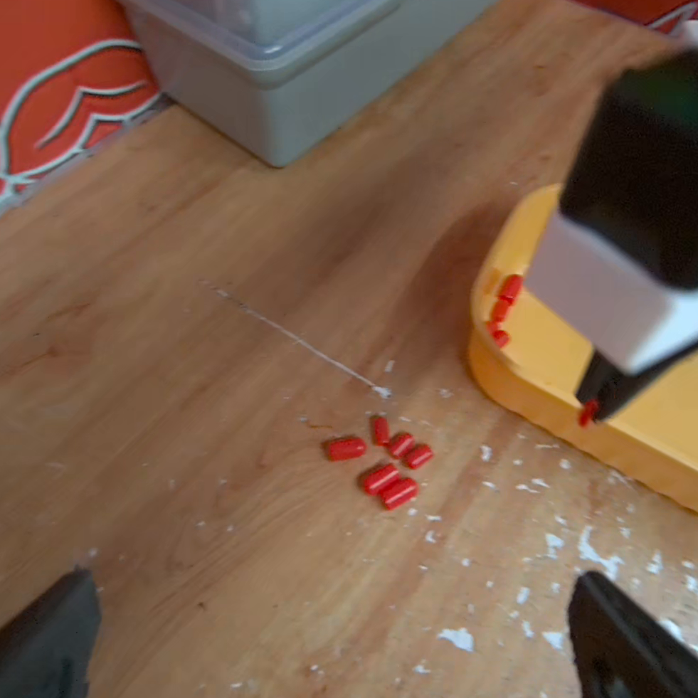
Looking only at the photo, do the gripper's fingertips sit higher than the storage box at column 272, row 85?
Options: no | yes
no
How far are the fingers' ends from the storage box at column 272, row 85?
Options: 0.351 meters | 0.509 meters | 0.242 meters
0.351 meters
